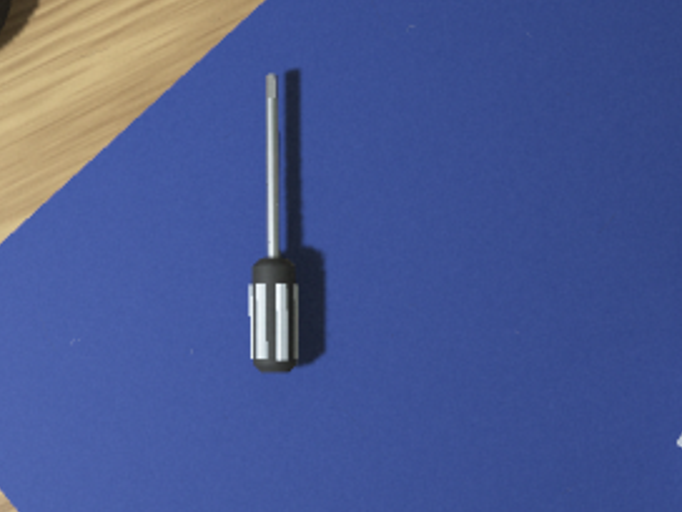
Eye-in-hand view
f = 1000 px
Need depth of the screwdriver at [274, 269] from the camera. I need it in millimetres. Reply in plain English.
From the viewpoint of this photo, the screwdriver at [274, 269] is 379 millimetres away.
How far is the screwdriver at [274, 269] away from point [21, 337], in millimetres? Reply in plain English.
Going straight from the screwdriver at [274, 269] to point [21, 337] covers 106 millimetres.
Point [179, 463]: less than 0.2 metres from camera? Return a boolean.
False
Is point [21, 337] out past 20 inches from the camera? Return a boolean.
False
